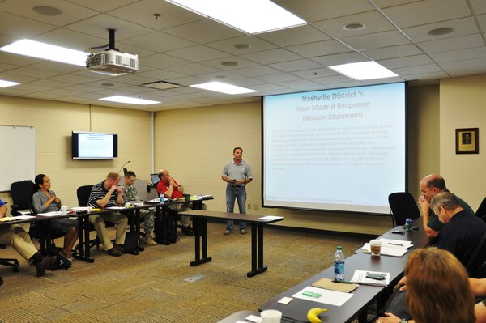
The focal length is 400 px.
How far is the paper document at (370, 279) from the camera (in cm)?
236.5
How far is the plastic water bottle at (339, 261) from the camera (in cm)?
241.2
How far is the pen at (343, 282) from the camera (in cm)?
233.2
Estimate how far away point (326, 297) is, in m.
2.104
